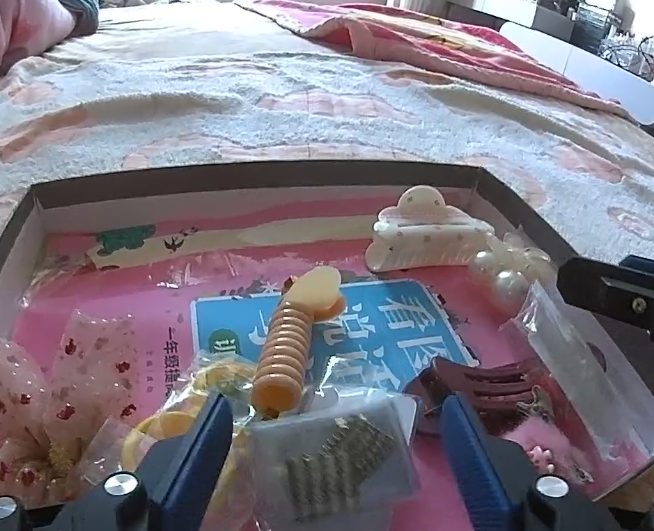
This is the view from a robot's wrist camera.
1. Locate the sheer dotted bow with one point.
(36,398)
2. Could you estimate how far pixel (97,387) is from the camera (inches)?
about 4.6 inches
